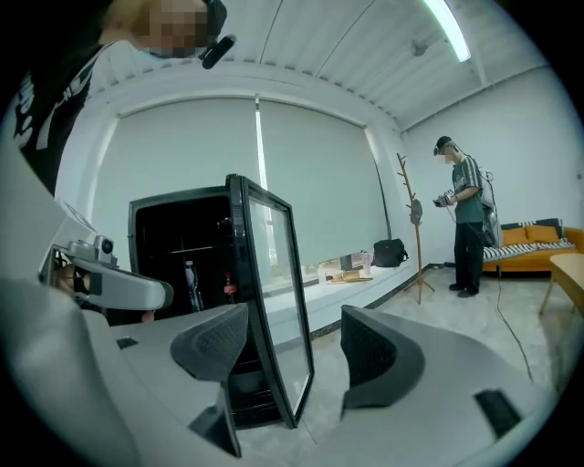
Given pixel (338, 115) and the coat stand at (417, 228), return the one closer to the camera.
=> The coat stand at (417, 228).
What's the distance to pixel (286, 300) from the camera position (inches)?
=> 22.1 inches.
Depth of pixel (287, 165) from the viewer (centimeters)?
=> 127.9 centimeters.
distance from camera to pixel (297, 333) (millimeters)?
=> 579 millimeters.
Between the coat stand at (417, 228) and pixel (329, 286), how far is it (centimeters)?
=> 121.2 centimeters.
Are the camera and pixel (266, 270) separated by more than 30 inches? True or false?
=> False.
